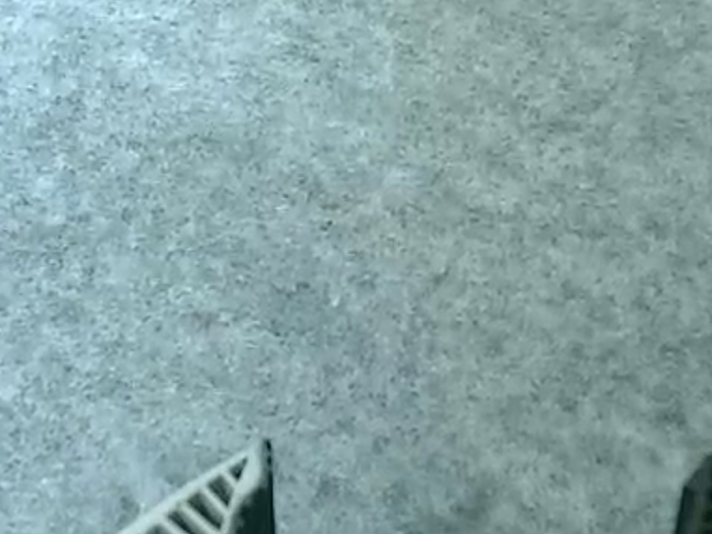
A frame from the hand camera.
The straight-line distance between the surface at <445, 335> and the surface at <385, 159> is 5 cm.
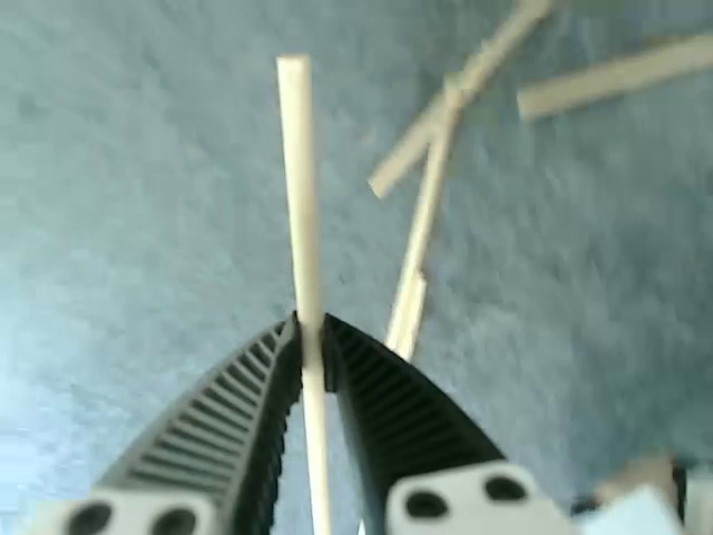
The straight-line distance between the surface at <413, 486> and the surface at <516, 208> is 18 cm.
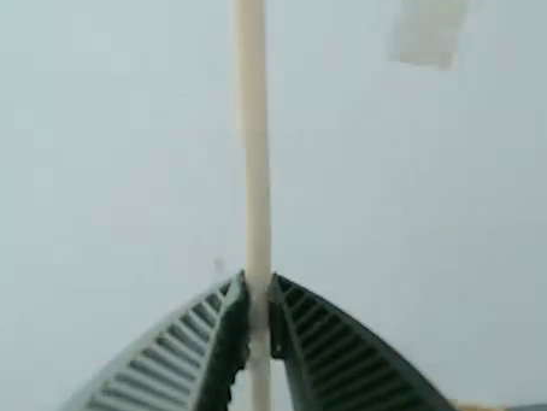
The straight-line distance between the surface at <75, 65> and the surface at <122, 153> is 7 cm.
